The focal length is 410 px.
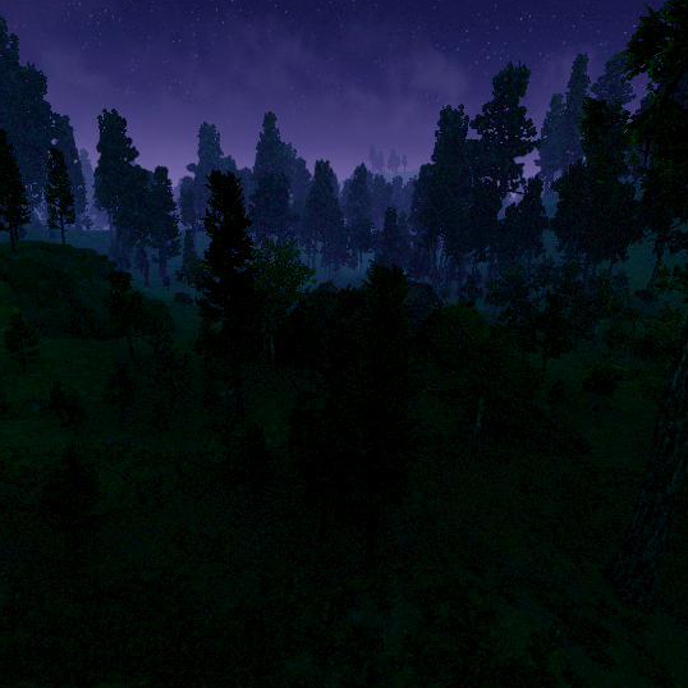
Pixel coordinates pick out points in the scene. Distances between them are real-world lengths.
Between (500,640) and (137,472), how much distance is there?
89.5ft

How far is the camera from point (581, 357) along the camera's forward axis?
225 feet

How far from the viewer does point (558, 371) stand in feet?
199

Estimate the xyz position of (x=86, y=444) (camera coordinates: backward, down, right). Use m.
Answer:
(-32.84, 8.35, -21.34)

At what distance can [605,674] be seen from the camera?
14060 millimetres

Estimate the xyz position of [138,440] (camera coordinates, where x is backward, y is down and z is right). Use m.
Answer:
(-36.67, 8.91, -18.87)

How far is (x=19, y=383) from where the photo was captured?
40.4m

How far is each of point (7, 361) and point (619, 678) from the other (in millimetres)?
54778

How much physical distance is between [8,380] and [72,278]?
23.7 metres

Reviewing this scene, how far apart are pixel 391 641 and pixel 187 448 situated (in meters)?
30.0

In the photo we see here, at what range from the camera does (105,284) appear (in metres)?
72.0

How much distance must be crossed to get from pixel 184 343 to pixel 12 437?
32432mm

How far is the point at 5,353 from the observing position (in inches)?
1724

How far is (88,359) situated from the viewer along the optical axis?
48204mm

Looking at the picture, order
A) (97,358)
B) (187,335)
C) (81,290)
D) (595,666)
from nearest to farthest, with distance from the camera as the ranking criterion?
1. (595,666)
2. (97,358)
3. (81,290)
4. (187,335)

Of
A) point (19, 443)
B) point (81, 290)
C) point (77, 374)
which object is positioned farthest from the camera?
point (81, 290)

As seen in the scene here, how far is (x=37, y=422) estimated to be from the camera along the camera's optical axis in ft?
119

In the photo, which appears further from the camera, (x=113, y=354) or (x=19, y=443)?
(x=113, y=354)

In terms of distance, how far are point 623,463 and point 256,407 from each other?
113 feet

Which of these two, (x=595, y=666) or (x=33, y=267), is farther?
(x=33, y=267)

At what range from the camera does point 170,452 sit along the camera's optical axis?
116 feet

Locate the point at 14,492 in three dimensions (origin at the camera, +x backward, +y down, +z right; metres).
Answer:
(-25.44, 9.67, -21.33)

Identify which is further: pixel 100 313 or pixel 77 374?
pixel 100 313
